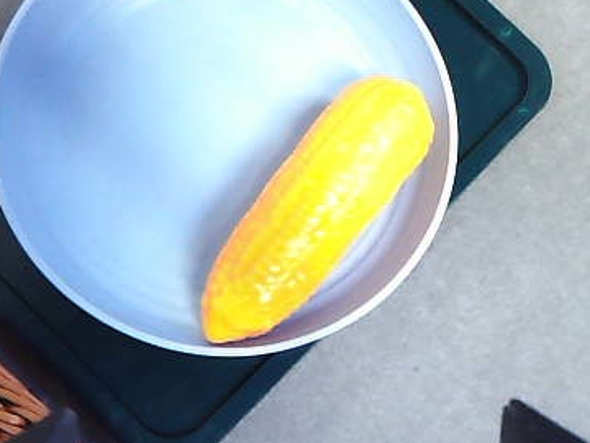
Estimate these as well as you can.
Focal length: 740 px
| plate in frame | yep |
